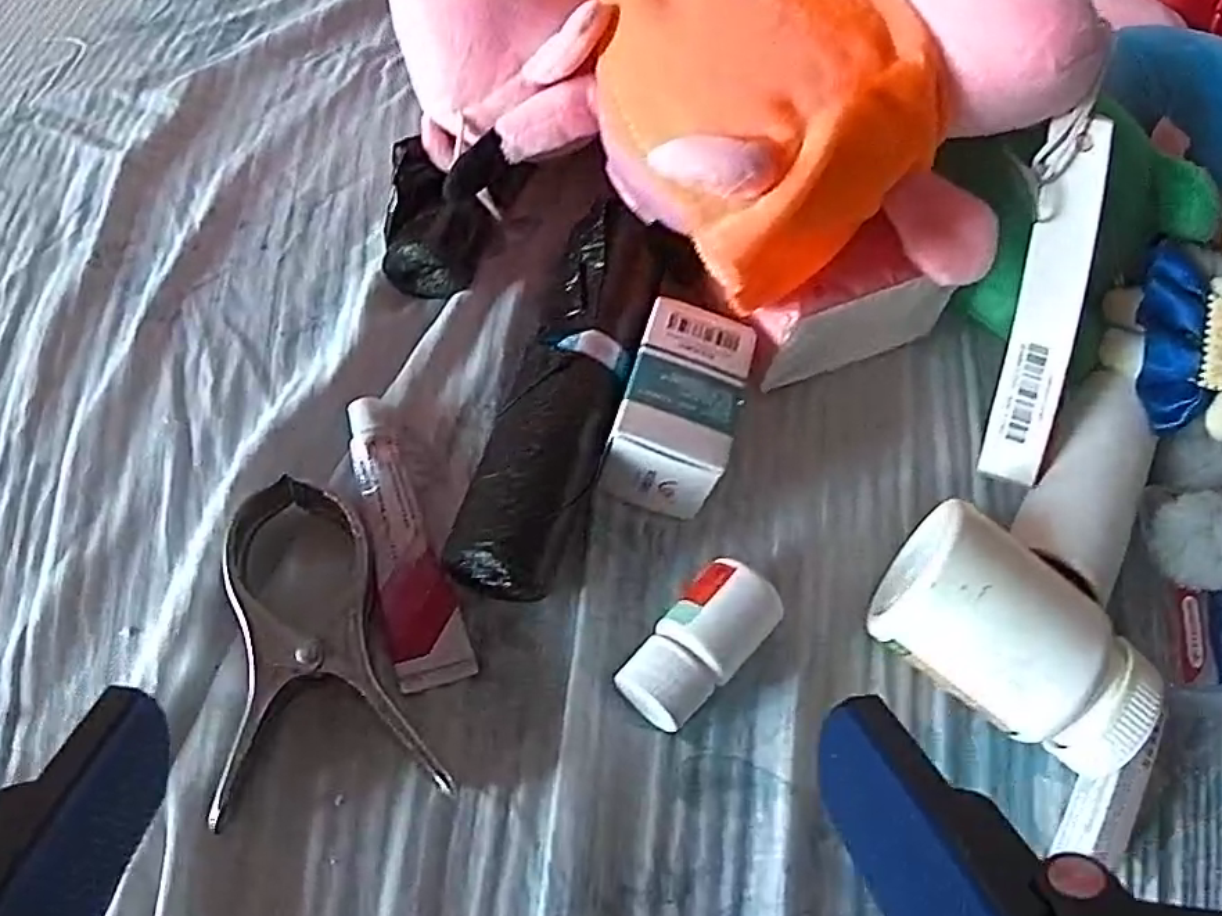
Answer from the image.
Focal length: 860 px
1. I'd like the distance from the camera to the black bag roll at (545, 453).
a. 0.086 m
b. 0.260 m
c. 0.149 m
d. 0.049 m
b
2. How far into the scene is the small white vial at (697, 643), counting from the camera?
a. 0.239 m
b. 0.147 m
a
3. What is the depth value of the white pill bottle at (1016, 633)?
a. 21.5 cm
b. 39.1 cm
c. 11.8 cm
a
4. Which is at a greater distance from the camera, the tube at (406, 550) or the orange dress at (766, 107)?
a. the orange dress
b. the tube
b
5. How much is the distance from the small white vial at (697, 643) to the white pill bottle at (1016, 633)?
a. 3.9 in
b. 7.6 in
a
